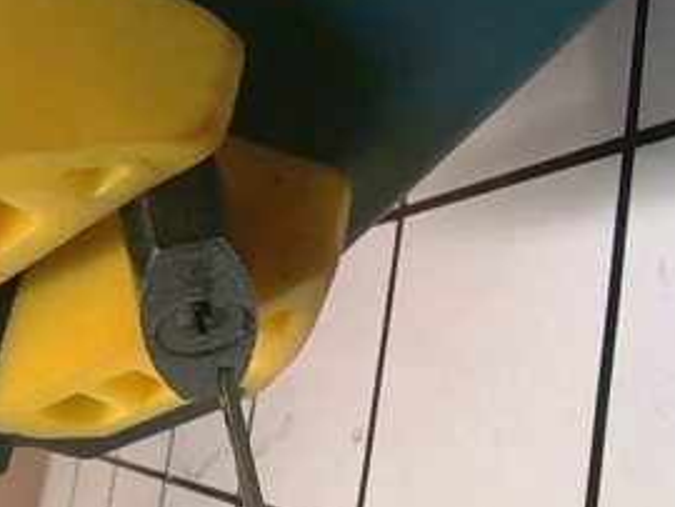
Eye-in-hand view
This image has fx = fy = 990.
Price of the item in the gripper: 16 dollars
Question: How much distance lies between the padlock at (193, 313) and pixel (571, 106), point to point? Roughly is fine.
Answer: ~16 centimetres

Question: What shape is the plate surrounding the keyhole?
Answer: The plate around the keyhole is oval.

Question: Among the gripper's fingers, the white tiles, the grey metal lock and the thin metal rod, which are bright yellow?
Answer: Fingers

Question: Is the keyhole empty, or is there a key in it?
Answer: The keyhole is empty.

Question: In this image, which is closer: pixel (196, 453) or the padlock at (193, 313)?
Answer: The padlock at (193, 313)

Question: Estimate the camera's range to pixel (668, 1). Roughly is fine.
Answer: ~22 centimetres

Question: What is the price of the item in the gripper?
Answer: The item in the gripper is priced at 16 dollars.

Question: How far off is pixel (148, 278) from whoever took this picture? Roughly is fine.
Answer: ~10 centimetres

